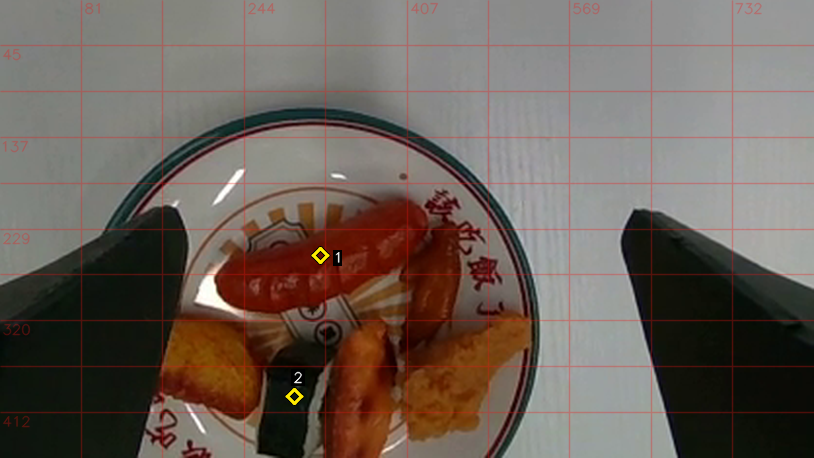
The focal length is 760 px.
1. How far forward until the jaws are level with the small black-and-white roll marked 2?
About 33 millimetres, forward only.
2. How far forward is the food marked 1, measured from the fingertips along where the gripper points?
Roughly 85 millimetres.
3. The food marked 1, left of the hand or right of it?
Left, no doubt.
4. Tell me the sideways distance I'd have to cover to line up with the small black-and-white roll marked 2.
Best guess: 48 millimetres left.
